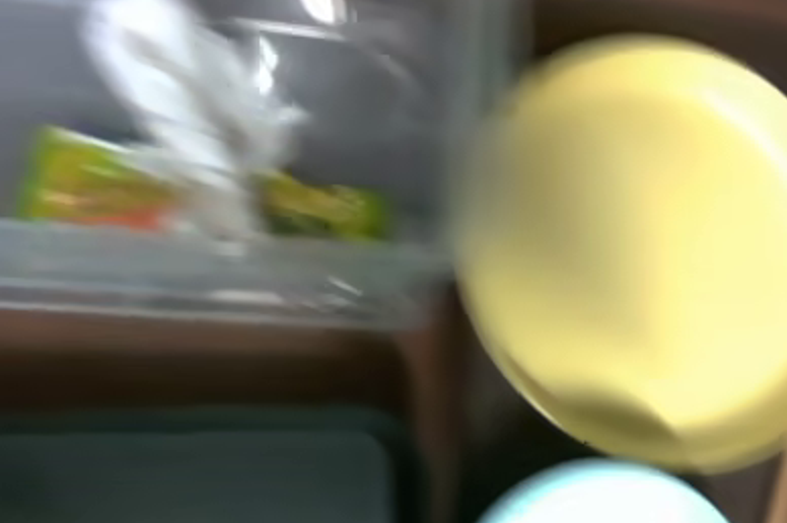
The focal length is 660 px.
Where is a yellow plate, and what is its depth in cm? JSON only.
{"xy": [664, 246], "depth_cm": 30.0}
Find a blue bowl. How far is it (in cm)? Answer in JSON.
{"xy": [587, 497], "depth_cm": 25.7}
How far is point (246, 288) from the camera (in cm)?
25.9
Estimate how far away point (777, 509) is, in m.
0.293
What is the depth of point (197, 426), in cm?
25.8
